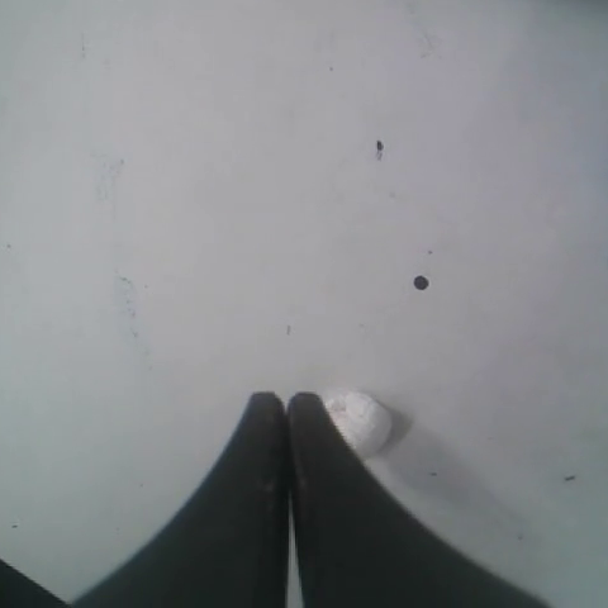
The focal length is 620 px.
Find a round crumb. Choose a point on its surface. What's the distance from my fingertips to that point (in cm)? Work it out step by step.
Where the fingertips would meet: at (281, 453), depth ≈ 12.0 cm
Round crumb: at (362, 422), depth ≈ 19.1 cm
Ahead = object depth - fingertip depth = 19.1 - 12.0 = 7.1 cm
Right of the fingertips ≈ 2.6 cm
Down from the fingertips ≈ 1.0 cm
Distance = sqrt(ahead^2 + right^2 + down^2) = sqrt(7.1^2 + 2.6^2 + 1.0^2) = 7.6 cm
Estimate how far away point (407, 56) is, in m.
0.174
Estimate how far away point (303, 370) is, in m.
0.204
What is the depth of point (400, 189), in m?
0.183
